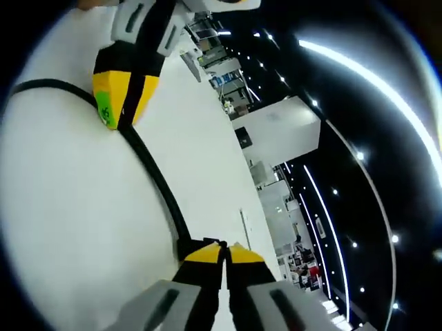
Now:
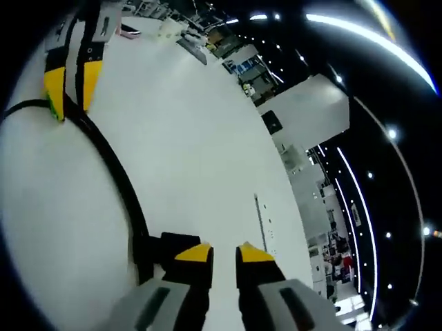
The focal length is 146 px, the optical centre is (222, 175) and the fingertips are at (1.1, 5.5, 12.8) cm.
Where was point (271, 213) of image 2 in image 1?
[251, 223]
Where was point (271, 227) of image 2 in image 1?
[252, 236]
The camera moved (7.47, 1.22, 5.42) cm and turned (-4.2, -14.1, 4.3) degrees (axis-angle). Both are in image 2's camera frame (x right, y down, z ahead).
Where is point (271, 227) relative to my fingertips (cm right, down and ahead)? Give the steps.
In image 1: (252, 236)
Lens distortion: small
With the camera's turn undone = (252, 236) rotated by (4.2, 14.1, -4.3) degrees = (295, 225)
Parallax in x = 295 - 271 = 24 px
Pixels from centre = 295 - 222 = 73 px
Depth = (focal length × move right - pixels from centre × move ahead) / parallax = (146 × 7.47 - 73 × 5.42) / 24 = (1090.62 - 395.66) / 24 = 694.96 / 24 = 29.0 cm
Right of the camera ≈ 10.5 cm
Down from the camera ≈ 11.3 cm
From the fingertips = (right, down, depth) - fingertips = (10.5, 11.3, 29.0) - (1.1, 5.5, 12.8) = (9.4, 5.8, 16.2) cm
Between the fingers? no
